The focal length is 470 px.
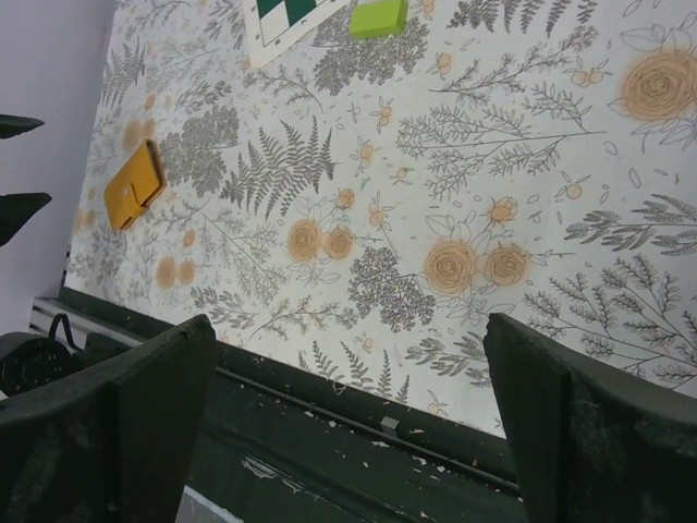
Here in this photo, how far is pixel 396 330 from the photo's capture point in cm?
36.6

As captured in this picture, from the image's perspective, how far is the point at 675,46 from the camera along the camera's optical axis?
278 mm

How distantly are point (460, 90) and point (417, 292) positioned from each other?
6.18 inches

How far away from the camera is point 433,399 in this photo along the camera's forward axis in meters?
0.340

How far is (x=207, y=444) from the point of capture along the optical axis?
18.56 inches

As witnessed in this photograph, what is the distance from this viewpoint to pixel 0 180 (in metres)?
0.701

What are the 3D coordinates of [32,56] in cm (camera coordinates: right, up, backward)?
(-47.9, 31.0, -71.3)

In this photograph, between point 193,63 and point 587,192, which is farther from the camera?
point 193,63

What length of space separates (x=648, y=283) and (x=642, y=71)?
13.1 cm

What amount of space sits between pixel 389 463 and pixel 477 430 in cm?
7.6

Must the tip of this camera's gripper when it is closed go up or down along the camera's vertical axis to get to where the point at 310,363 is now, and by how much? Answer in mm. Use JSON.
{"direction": "down", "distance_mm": 69}

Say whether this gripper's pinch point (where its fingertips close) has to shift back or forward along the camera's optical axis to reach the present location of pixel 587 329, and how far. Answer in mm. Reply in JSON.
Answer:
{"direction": "forward", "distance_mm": 138}

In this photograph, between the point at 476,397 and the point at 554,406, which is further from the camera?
the point at 476,397

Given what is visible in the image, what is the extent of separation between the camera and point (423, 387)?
1.138ft

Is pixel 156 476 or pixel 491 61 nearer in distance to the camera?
pixel 156 476

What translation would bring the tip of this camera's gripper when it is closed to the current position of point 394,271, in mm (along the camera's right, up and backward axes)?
(36, 12, -224)

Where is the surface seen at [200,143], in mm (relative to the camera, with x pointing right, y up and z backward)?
(-170, 136, -545)

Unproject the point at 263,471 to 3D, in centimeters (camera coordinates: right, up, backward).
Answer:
(-7.7, -18.9, -42.2)

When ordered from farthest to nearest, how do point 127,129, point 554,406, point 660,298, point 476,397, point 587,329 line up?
1. point 127,129
2. point 476,397
3. point 587,329
4. point 660,298
5. point 554,406

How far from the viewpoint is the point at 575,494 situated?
90mm

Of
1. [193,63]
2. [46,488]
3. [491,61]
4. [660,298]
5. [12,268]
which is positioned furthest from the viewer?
[12,268]

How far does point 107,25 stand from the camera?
0.766m

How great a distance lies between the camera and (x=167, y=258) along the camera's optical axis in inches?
21.90

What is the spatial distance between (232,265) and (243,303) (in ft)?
0.143

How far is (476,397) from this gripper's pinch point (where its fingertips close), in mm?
208

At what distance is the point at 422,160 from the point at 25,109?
664 millimetres

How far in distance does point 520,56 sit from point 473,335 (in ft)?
0.660
